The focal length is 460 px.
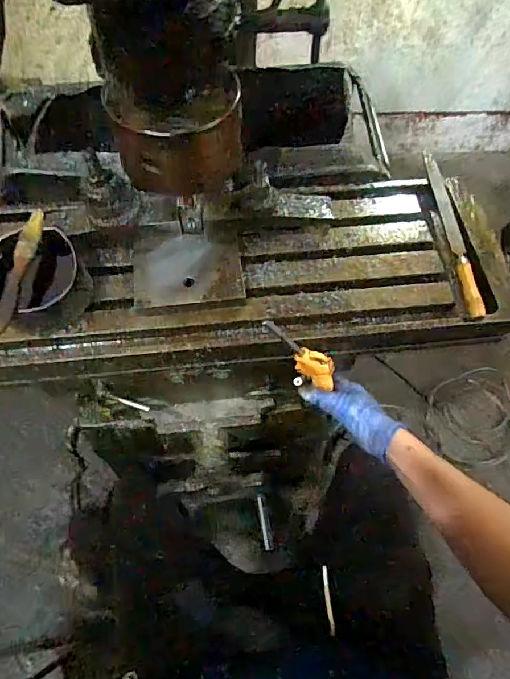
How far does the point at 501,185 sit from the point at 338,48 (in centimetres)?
100.0

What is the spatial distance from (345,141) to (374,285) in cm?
23.6

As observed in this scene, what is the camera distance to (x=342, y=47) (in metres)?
1.54

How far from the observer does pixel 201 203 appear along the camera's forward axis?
55.3cm

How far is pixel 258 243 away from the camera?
22.91 inches

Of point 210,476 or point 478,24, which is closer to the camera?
point 210,476

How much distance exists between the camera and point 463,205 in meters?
0.63

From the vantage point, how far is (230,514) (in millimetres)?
641

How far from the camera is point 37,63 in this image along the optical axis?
154.4cm

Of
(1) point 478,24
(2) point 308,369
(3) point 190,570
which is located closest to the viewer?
(2) point 308,369

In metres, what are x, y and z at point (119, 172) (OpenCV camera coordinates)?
(-0.150, -0.185, 0.506)

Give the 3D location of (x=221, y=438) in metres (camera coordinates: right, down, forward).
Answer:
(-0.049, 0.143, 0.661)

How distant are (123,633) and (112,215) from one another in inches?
19.98

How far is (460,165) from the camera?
6.598ft

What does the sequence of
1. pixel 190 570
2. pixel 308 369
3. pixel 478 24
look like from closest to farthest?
pixel 308 369
pixel 190 570
pixel 478 24

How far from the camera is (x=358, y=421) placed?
542mm

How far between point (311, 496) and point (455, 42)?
1.64 meters

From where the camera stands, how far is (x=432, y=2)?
143.4 centimetres

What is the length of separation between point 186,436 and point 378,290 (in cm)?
33.4

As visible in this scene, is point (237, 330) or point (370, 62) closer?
point (237, 330)

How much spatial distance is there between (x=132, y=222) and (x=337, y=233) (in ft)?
0.86

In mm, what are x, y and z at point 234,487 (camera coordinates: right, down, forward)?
(-30, 211, 650)
